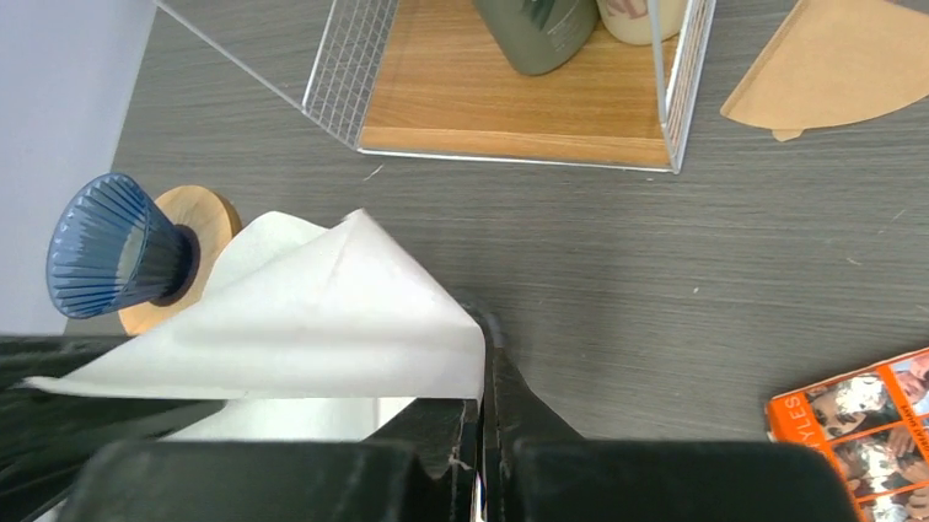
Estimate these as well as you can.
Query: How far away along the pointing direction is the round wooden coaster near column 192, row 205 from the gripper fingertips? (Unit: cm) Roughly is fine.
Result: 21 cm in the pointing direction.
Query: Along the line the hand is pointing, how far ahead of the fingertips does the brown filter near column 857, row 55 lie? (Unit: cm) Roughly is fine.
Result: 27 cm.
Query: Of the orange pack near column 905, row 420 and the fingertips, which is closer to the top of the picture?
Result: The fingertips are nearer the top of the picture than the orange pack near column 905, row 420.
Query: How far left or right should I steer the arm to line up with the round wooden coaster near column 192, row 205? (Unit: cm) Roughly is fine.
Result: About 21 cm to the left.
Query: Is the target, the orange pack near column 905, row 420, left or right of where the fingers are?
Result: Right.
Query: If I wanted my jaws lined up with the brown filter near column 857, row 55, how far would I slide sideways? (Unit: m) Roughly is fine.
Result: Probably 0.25 m to the right.
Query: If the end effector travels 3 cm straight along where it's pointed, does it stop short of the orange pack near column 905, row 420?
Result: yep
